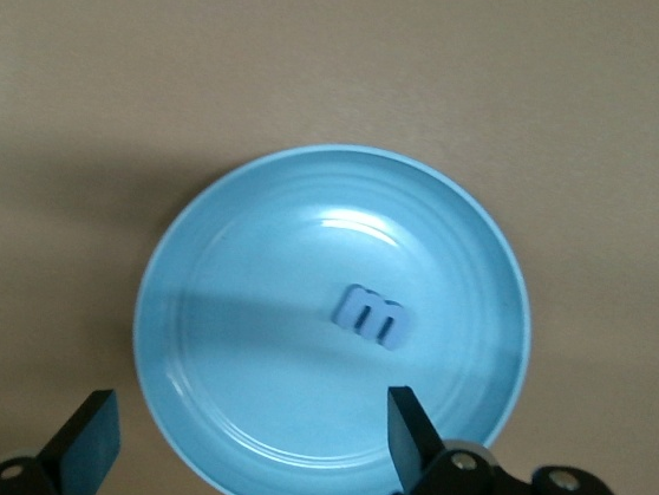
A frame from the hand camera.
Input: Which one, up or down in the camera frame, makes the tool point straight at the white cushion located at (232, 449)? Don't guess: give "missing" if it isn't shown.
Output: missing
Input: Which side of the fingers is the light blue plate located at (210, 297) on, and how far over, in centimeters? Count right as positive. Don't guess: give "missing" if it isn't shown.
Output: -2.6
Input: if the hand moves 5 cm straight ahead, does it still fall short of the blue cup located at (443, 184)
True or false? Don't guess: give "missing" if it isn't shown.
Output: missing
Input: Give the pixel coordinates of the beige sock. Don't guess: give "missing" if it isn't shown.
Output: missing
